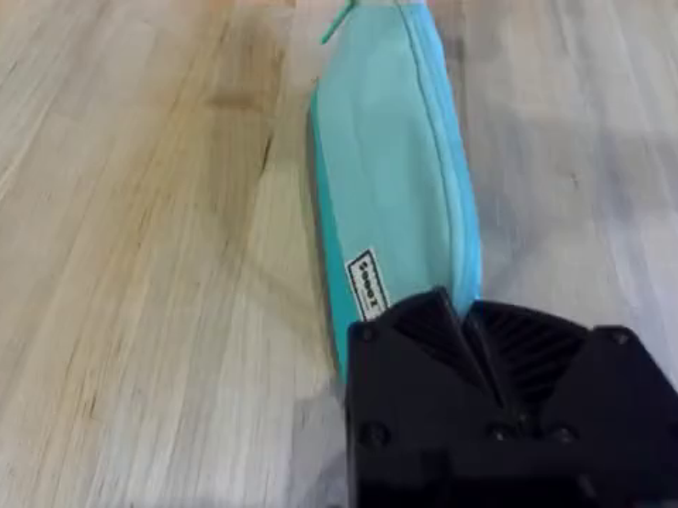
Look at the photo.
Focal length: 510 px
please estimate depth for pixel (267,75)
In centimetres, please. 36.3 cm.
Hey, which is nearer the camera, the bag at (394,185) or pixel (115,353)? Closer: the bag at (394,185)
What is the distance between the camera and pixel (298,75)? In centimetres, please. It's 36.8 cm away.
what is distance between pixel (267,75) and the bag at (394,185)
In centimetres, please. Around 19.4 cm.
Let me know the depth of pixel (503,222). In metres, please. Roughly 0.327 m.
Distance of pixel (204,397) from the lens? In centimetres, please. Estimated at 25.0 cm.
